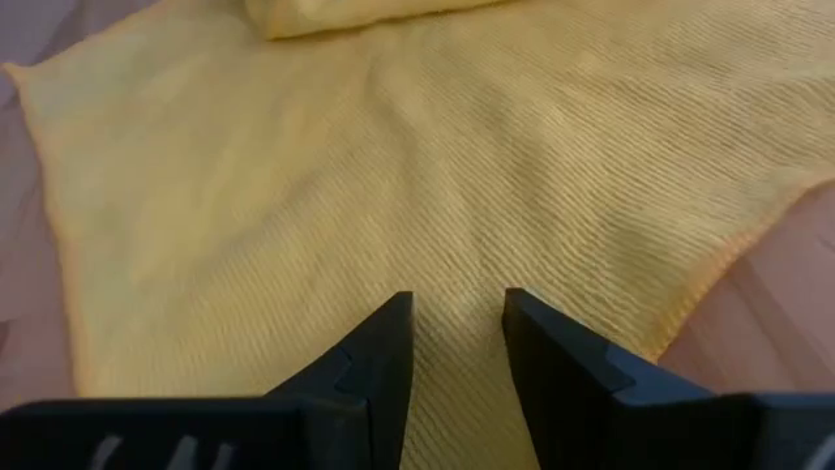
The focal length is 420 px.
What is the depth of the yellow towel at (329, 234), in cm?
12.1
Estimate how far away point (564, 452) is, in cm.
7.3
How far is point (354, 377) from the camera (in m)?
0.063
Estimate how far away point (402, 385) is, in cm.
8.3
